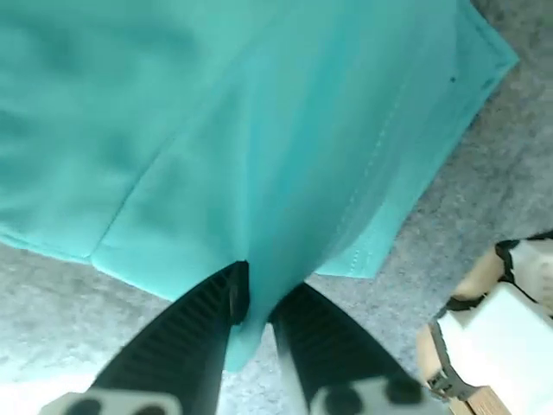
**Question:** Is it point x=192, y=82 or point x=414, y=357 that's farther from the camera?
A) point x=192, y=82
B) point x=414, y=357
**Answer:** B

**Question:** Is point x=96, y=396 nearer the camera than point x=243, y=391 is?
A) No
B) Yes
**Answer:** B

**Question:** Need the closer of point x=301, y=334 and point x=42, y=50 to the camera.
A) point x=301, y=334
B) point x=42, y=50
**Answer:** A

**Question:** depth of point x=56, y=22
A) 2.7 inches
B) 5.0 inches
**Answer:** B

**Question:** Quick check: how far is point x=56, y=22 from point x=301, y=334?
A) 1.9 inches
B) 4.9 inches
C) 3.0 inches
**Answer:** B

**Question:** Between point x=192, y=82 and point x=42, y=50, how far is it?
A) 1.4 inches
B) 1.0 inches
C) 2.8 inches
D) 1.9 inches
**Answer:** D

